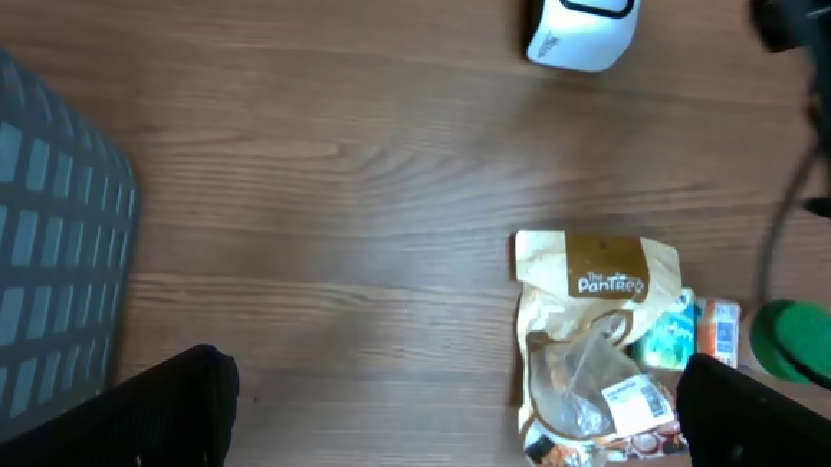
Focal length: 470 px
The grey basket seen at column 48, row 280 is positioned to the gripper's left.
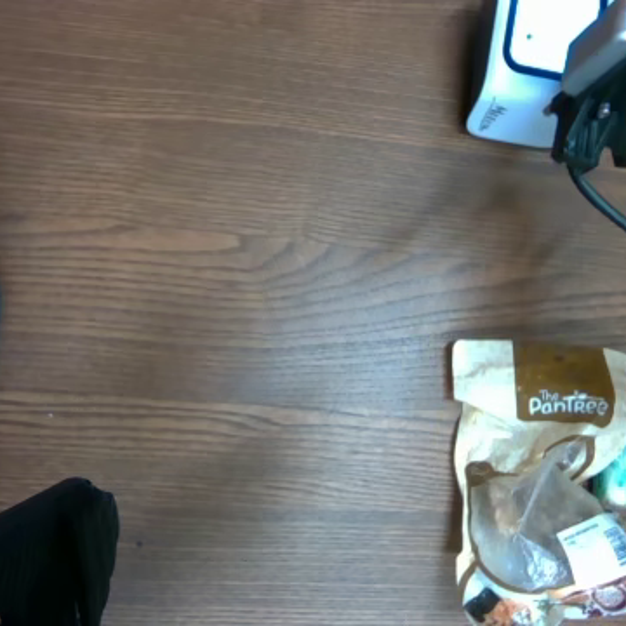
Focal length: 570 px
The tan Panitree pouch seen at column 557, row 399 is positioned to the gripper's right.
